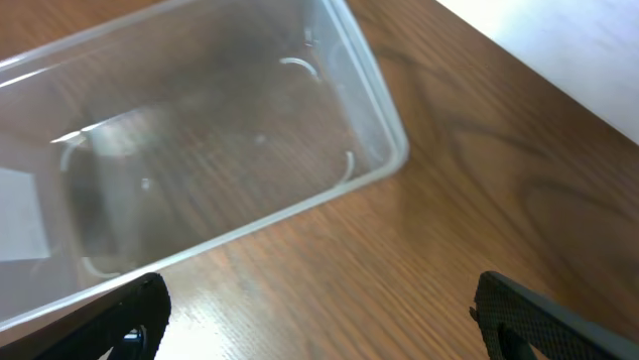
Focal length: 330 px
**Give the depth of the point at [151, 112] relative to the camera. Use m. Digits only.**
0.33

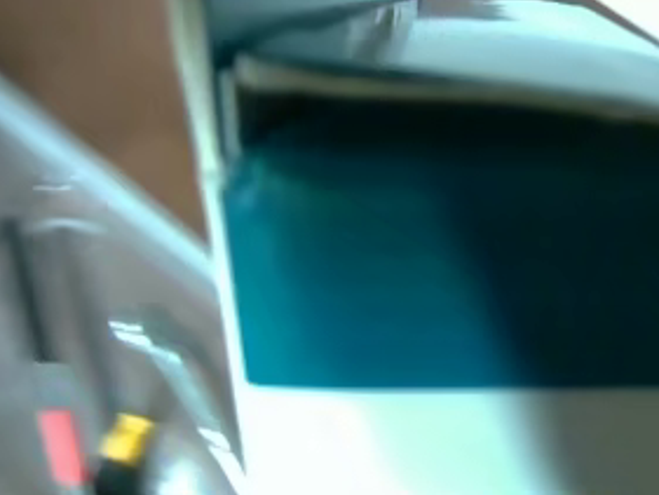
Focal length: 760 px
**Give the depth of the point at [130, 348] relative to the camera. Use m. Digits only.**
0.41

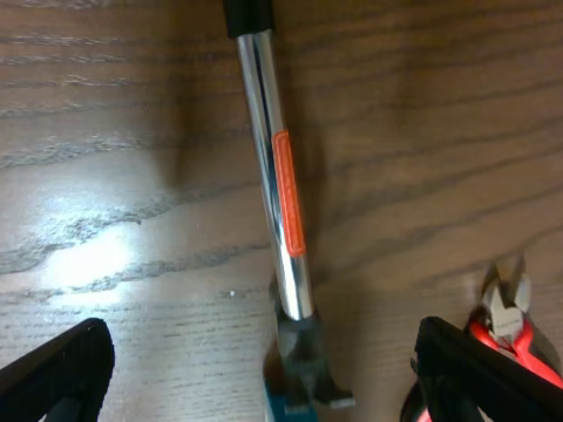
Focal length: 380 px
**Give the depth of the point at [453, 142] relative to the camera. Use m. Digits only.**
0.14

